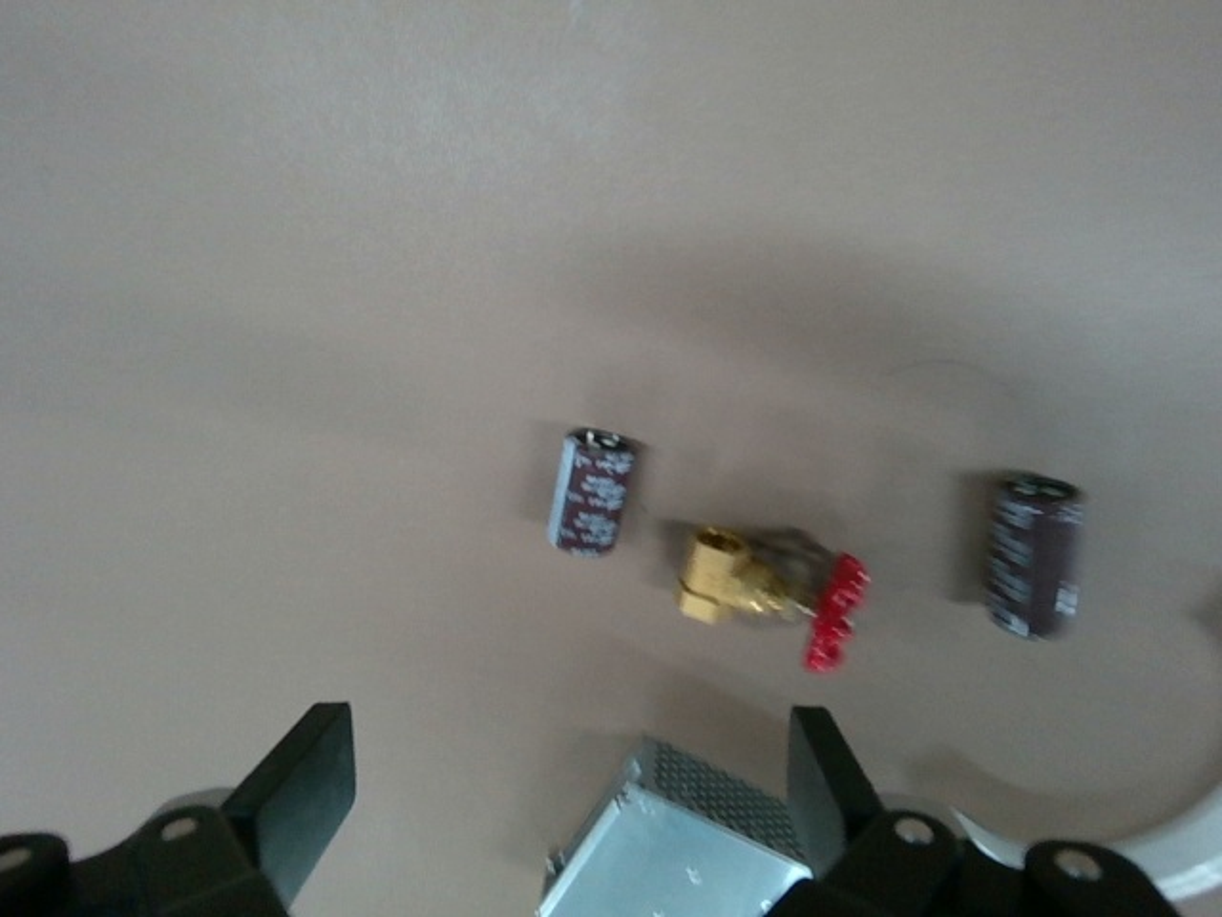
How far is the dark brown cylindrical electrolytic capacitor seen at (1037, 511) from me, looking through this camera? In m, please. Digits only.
0.288
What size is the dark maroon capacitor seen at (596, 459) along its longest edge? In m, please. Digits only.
0.053
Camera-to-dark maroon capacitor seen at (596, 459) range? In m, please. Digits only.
0.294
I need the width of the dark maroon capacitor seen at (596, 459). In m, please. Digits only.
0.028
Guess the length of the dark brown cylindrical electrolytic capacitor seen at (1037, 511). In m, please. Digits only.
0.066
